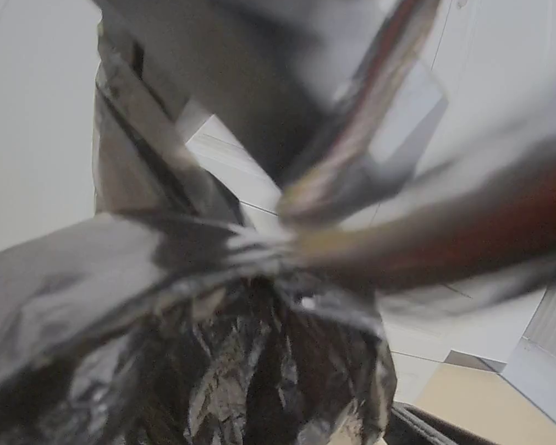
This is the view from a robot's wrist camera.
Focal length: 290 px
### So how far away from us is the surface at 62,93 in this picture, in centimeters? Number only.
34.7

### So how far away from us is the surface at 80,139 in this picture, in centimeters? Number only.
36.8

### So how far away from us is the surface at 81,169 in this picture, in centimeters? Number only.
37.6

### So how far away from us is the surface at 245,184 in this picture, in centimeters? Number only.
44.4

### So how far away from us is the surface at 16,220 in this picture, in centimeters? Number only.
35.8

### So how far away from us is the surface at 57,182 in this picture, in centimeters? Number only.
36.9

